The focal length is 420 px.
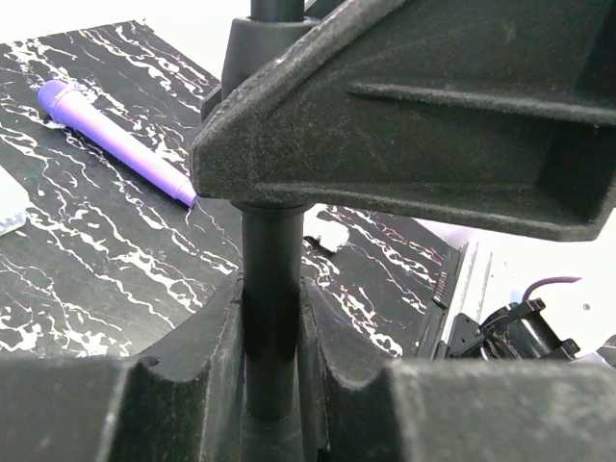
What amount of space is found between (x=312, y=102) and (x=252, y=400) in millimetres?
109

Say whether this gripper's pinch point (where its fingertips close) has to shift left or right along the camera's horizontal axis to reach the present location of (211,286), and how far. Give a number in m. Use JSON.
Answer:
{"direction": "left", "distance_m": 0.094}

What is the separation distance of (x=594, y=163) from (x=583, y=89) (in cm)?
1.4

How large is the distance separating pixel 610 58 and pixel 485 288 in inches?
25.92

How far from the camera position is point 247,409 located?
5.88 inches

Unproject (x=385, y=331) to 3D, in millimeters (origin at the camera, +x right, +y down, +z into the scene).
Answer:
(96, 126, 529)

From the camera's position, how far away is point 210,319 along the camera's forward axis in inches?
3.90

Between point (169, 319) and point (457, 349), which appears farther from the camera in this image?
point (457, 349)

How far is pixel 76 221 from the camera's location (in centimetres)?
43.0

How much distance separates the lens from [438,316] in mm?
594

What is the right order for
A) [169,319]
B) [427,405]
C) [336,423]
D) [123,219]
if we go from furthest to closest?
[123,219] > [169,319] > [336,423] > [427,405]

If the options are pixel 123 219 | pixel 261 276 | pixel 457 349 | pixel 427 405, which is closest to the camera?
pixel 427 405

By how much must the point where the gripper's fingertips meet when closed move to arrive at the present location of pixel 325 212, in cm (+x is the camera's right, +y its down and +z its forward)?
(3.9, -4.7, 47.7)

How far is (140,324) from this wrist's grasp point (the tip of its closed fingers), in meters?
0.293

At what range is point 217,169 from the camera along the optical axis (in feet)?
0.271

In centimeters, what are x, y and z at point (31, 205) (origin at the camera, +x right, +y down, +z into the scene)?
(-29.3, -2.7, 41.8)

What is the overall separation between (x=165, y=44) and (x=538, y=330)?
2.414 ft

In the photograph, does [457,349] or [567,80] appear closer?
[567,80]

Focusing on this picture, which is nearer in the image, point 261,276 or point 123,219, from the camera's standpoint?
point 261,276

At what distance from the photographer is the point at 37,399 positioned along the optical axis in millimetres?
30

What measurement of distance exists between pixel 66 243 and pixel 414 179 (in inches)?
16.49

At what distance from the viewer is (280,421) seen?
0.151 m

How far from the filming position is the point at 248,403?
0.147 m

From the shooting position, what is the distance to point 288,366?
0.138 meters

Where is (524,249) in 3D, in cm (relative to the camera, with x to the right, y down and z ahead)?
(36.4, 3.2, 72.7)

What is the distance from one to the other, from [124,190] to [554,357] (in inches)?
19.68

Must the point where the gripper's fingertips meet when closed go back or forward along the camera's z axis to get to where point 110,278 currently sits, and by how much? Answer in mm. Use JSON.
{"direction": "forward", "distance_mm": 257}
